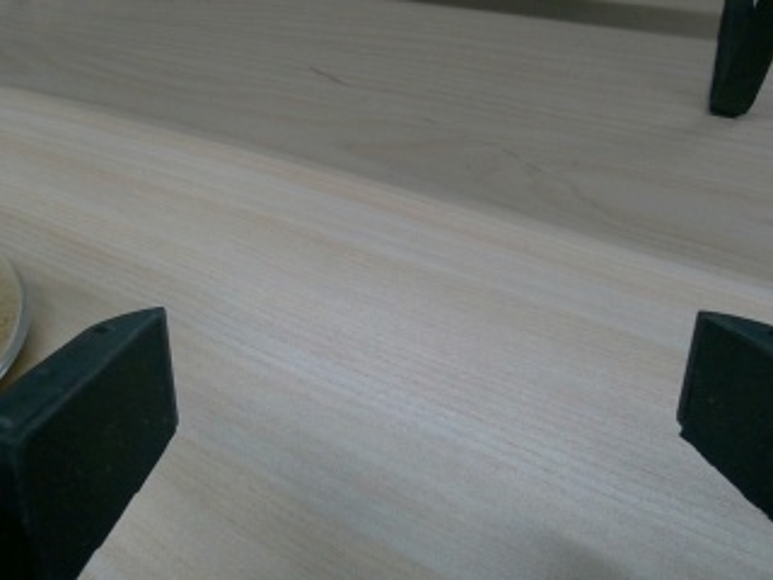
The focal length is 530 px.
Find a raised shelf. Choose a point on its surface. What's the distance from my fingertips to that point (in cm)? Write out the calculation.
Where the fingertips would meet: at (417, 320), depth ≈ 11.2 cm
Raised shelf: at (747, 54), depth ≈ 26.0 cm
Ahead = object depth - fingertip depth = 26.0 - 11.2 = 14.8 cm
Right of the fingertips ≈ 17.7 cm
Down from the fingertips ≈ -12.4 cm
Straight-line distance = sqrt(ahead^2 + right^2 + down^2) = sqrt(14.8^2 + 17.7^2 + (-12.4)^2) = 26.2 cm
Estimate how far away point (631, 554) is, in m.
0.142
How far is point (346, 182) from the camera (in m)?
0.265
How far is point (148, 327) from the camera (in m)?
0.081
